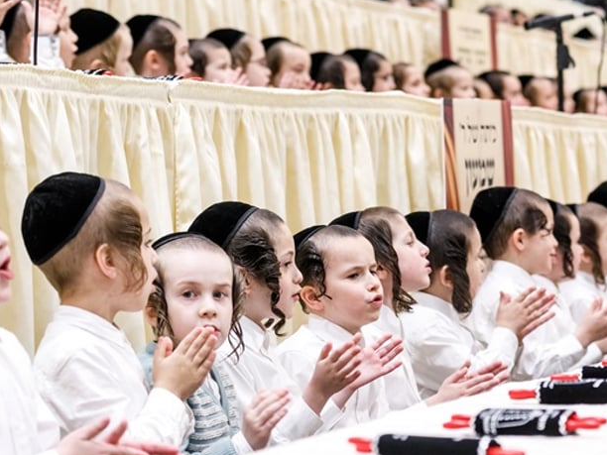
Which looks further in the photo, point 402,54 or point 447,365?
point 402,54

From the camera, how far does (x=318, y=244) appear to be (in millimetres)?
4013

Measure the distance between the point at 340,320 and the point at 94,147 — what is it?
81 centimetres

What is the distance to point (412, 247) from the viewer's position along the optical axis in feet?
14.7

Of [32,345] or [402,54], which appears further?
[402,54]

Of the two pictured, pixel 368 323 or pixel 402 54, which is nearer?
pixel 368 323

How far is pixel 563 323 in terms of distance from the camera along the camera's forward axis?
17.8 ft

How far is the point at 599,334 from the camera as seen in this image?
443 cm

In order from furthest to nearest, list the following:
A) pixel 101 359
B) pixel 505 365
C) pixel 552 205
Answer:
1. pixel 552 205
2. pixel 505 365
3. pixel 101 359

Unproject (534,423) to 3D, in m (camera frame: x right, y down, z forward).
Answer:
(0.38, 0.33, 2.54)

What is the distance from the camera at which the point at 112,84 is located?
416 cm

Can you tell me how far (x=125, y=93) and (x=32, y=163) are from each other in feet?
1.35

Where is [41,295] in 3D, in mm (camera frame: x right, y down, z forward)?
(-651, 170, 3836)

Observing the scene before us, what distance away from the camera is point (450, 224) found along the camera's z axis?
479cm

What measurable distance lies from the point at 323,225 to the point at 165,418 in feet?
5.37

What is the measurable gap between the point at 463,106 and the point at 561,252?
65 centimetres

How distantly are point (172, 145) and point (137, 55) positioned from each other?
161 centimetres

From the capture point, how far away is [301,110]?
4904 millimetres

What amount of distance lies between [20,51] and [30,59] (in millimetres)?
125

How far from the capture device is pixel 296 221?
4.90 meters

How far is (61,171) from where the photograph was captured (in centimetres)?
383

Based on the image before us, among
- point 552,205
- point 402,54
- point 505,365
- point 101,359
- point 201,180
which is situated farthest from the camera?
point 402,54

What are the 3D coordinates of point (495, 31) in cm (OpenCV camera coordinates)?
(121, -124, 970)
